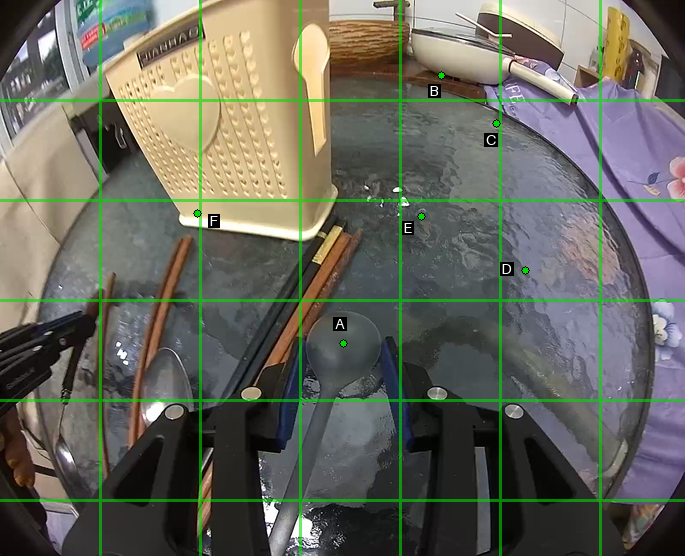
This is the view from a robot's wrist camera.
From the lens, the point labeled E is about 18.9 centimeters away.
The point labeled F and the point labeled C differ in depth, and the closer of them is the point labeled F.
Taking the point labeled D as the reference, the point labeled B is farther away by 33.7 centimeters.
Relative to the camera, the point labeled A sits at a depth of 11.9 centimeters.
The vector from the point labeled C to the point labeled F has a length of 43.5 centimeters.
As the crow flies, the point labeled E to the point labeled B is 59.5 centimeters.
